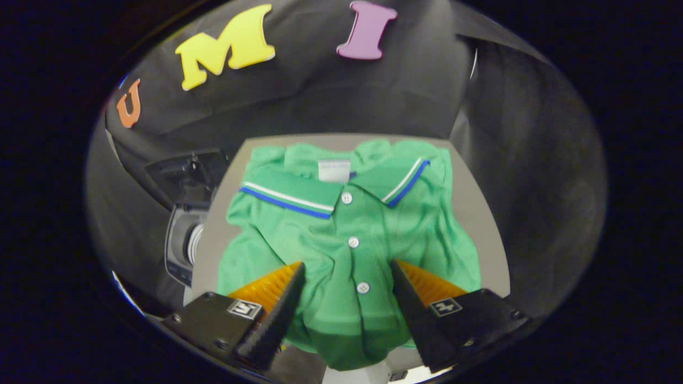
[INFO] direct distance the spot at pixel column 340, row 167–the green polo shirt at column 349, row 234 (metres): 0.07
[INFO] direct distance the spot at pixel column 300, row 119–the spot at pixel column 212, row 190 (metres): 0.41
[INFO] direct distance the spot at pixel column 495, row 204–the spot at pixel column 346, row 145 (metres): 0.52
[INFO] direct distance the spot at pixel column 396, row 82–the spot at pixel column 382, row 70 (metres): 0.06
[INFO] depth reading for the green polo shirt at column 349, row 234 (metres): 0.14
[INFO] the spot at pixel column 340, row 167 observed depth (metres): 0.16
[INFO] the spot at pixel column 382, row 70 depth from viewpoint (metres): 0.41
[INFO] the spot at pixel column 300, row 119 z distance from camera (metres): 0.58
